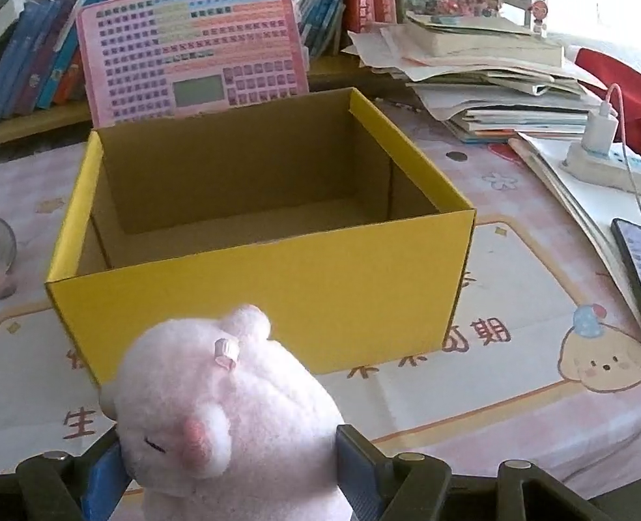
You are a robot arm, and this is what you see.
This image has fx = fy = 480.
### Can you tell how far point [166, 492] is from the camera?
Roughly 108 millimeters.

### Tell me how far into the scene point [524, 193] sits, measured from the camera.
Roughly 519 millimeters.

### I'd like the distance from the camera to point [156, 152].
Roughly 414 millimeters.

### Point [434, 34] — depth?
Roughly 601 millimeters.

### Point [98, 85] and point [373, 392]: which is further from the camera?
Point [98, 85].

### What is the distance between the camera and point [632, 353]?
Roughly 339 millimeters.

